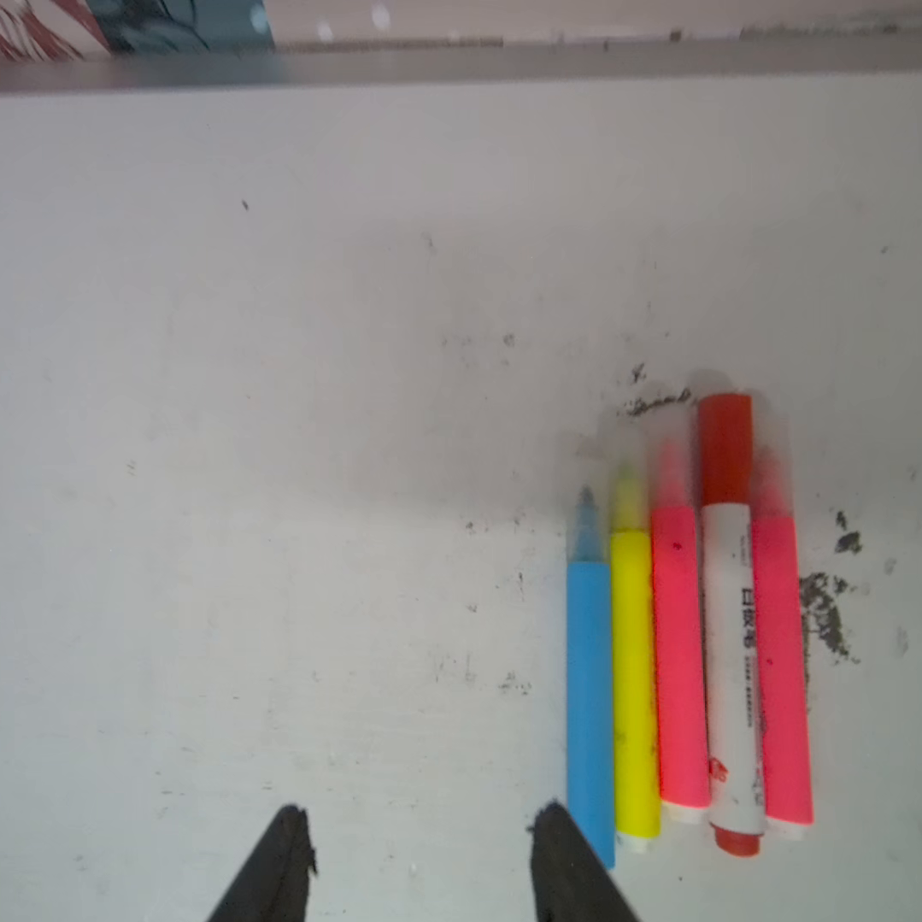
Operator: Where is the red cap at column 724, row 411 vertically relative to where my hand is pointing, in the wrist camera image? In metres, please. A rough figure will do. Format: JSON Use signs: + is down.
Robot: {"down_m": -0.02}
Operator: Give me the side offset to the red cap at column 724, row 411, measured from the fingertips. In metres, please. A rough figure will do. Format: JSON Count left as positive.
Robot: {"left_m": -0.11}
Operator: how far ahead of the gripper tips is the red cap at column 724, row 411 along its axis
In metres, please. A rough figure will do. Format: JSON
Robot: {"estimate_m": 0.13}
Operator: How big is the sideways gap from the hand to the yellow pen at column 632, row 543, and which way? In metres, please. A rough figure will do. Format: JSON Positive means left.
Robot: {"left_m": -0.08}
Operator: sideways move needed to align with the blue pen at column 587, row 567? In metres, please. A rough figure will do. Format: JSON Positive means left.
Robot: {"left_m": -0.06}
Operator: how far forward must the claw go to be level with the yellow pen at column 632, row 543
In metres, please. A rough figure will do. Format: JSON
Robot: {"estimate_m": 0.11}
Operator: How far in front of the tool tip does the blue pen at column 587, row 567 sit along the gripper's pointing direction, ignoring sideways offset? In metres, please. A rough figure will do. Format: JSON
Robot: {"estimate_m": 0.11}
